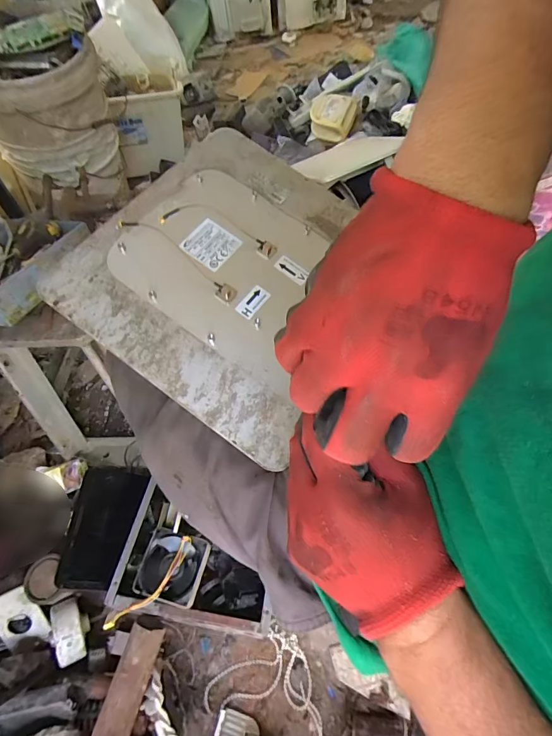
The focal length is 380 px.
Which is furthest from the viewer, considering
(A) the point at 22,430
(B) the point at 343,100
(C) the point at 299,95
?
(C) the point at 299,95

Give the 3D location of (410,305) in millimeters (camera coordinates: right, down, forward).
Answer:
(57, -27, 161)

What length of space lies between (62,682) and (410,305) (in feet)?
2.49

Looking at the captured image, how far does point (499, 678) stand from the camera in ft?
0.61

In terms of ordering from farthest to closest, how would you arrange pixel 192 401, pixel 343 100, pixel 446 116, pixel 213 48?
pixel 213 48 > pixel 343 100 > pixel 192 401 > pixel 446 116

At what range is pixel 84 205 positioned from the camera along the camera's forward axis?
2.314ft

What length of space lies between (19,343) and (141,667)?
0.50 metres

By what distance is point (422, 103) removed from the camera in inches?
6.63

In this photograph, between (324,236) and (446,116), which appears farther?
(324,236)

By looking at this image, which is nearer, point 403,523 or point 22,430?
point 403,523

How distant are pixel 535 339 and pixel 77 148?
3.496ft

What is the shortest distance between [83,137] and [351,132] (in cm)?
79.8

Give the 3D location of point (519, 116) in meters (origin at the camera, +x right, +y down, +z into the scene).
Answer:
(0.096, -0.099, 0.149)

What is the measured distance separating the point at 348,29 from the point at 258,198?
6.991 feet

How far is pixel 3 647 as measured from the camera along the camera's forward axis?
25.32 inches

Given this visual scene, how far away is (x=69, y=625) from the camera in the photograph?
0.60 m

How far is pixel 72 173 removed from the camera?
3.112 ft

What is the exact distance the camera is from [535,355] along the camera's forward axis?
196 millimetres

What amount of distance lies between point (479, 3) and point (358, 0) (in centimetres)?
259.2

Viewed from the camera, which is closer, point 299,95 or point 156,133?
point 156,133

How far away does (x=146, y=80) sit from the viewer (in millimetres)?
1170

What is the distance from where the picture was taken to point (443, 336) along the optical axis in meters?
0.16

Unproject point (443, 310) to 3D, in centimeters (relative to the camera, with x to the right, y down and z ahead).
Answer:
(7.0, -2.4, 15.8)
